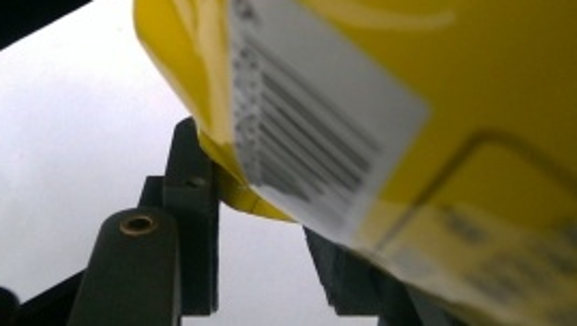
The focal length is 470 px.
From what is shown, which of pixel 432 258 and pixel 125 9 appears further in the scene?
pixel 125 9

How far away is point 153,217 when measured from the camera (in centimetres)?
7.5

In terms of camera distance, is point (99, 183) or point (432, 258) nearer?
point (432, 258)

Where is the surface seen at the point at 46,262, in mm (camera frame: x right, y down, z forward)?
(-128, 53, 234)

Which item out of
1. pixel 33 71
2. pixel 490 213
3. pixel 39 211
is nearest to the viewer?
pixel 490 213

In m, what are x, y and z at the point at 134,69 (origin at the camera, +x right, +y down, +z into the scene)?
(-0.106, -0.064, 0.306)

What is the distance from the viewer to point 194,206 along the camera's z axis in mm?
83

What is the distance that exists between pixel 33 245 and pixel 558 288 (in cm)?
25.0

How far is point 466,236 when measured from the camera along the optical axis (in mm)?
60

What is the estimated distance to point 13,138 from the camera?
28.6cm

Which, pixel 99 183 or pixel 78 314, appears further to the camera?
pixel 99 183

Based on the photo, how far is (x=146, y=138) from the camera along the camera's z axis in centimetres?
27.2

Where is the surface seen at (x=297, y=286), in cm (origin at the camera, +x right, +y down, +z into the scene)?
(0.3, 5.4, 21.4)

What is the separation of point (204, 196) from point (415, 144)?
0.137 feet

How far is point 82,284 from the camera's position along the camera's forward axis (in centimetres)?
6.0

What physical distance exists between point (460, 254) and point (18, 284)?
23.7 centimetres

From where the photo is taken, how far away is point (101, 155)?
26.9 centimetres

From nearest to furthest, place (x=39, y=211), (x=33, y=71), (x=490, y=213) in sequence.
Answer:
1. (x=490, y=213)
2. (x=39, y=211)
3. (x=33, y=71)

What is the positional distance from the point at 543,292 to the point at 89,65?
320 mm

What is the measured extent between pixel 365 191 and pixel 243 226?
17.3 centimetres

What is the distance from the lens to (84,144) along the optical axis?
0.902ft

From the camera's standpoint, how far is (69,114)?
29.1 cm
